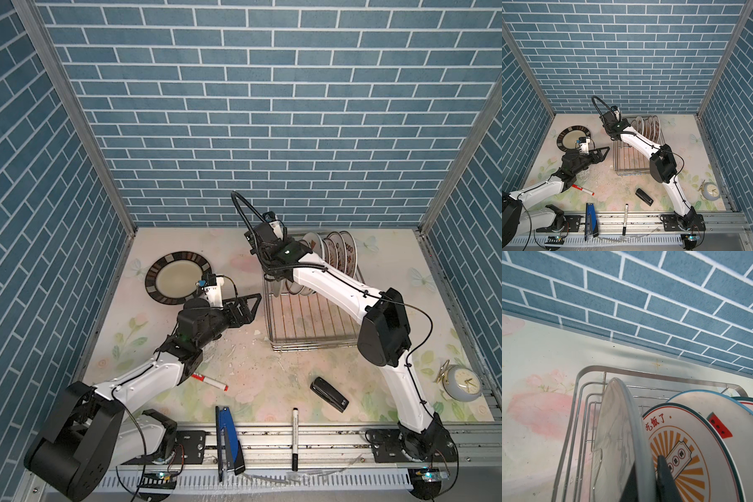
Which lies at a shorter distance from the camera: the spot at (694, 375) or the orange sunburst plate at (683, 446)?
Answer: orange sunburst plate at (683, 446)
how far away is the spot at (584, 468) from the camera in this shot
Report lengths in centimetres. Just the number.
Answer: 24.4
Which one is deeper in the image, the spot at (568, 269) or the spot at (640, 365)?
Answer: spot at (640, 365)
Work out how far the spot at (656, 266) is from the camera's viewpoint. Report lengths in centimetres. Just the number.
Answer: 25.7
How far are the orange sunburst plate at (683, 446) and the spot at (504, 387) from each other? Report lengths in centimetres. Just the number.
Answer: 31.2
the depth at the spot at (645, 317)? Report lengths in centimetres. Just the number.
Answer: 34.6
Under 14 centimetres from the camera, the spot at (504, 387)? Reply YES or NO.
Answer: NO
